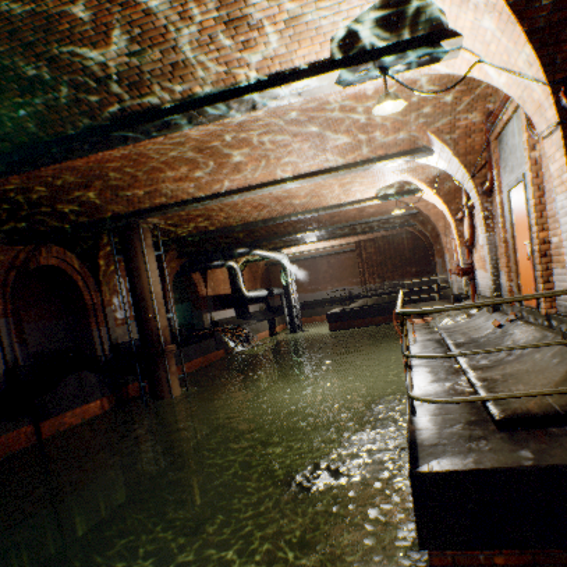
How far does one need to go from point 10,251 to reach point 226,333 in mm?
13998

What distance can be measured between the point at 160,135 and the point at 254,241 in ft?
48.9

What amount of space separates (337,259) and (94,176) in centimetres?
3215

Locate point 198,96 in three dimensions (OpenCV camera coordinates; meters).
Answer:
(-1.14, -2.48, 6.48)

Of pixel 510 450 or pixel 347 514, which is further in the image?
pixel 347 514

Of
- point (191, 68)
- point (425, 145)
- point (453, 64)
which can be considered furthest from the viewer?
point (425, 145)

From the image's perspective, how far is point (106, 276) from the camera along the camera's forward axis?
1870 centimetres

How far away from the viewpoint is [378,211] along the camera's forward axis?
19936 millimetres

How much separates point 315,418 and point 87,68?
21.0 m

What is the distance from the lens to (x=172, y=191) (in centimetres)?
1155

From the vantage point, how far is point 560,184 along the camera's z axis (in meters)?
5.28

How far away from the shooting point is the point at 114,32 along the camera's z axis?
5328 mm

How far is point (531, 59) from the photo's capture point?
4.95 metres

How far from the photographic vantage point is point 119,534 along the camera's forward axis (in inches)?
503

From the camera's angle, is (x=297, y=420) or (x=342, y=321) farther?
(x=342, y=321)

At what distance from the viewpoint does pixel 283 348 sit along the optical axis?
34.9 m

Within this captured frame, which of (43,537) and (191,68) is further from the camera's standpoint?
(43,537)

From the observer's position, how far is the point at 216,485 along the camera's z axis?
16.2m

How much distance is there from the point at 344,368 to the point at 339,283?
44.4 feet

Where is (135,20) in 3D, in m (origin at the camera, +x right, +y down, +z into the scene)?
(-1.55, -2.74, 5.19)

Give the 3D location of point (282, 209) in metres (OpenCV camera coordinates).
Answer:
(-0.01, -2.48, 16.04)

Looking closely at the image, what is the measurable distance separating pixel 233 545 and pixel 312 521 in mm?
2483

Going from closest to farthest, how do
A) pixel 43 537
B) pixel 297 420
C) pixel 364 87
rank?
pixel 364 87
pixel 43 537
pixel 297 420
